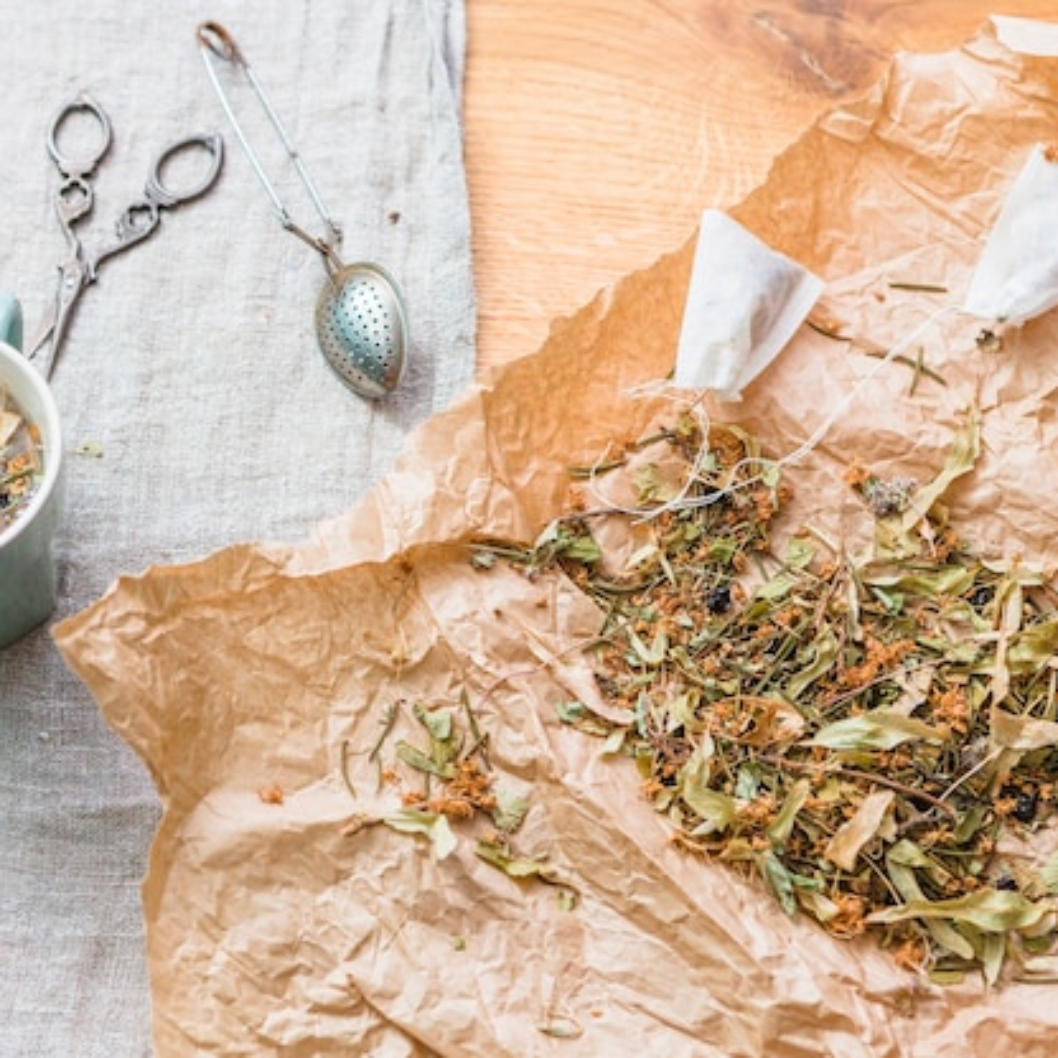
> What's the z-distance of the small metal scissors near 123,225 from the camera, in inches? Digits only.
36.9
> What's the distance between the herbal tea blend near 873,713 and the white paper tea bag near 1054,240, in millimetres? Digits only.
178
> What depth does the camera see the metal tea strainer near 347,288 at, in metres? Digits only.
0.915
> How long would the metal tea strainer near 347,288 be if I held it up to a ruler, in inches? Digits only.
5.9
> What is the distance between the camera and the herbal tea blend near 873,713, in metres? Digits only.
0.832
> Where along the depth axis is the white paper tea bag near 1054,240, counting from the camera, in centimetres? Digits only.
86.6
